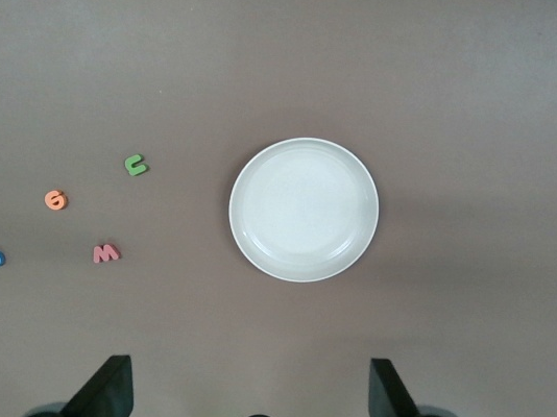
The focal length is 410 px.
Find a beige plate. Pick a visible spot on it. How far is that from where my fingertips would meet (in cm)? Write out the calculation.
Where the fingertips would meet: pixel (254, 367), depth ≈ 16.4 cm
Beige plate: pixel (305, 209), depth ≈ 55.6 cm
Forward = object depth - fingertip depth = 55.6 - 16.4 = 39.2 cm
Right of the fingertips ≈ 4.4 cm
Down from the fingertips ≈ -7.6 cm
Distance = √(forward² + right² + down²) = √(39.2² + 4.4² + (-7.6)²) = 40.2 cm
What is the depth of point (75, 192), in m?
0.547
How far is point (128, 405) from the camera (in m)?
0.147
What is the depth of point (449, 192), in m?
0.554
